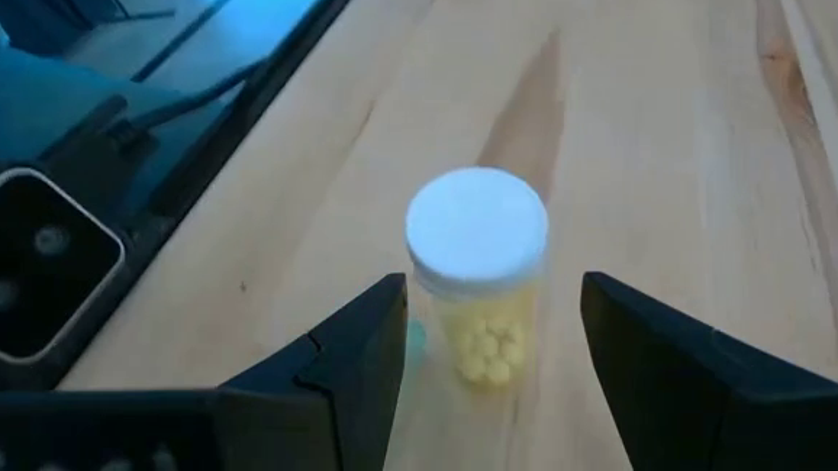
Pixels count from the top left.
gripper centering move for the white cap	Left 0.7 cm, up 2.3 cm.
